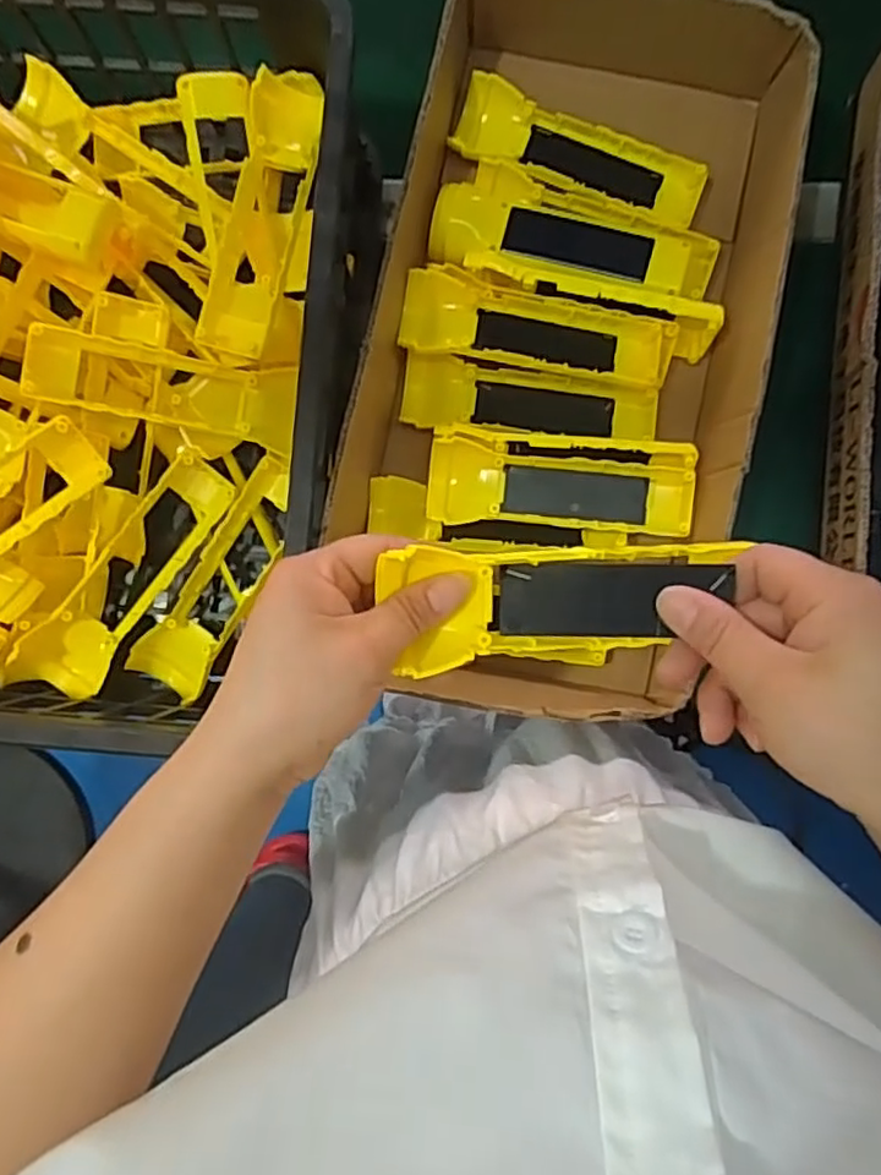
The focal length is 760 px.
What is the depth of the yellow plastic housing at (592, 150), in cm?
50.8
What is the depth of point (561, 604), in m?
0.304
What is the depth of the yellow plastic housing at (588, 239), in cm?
49.5
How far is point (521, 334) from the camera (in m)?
0.476
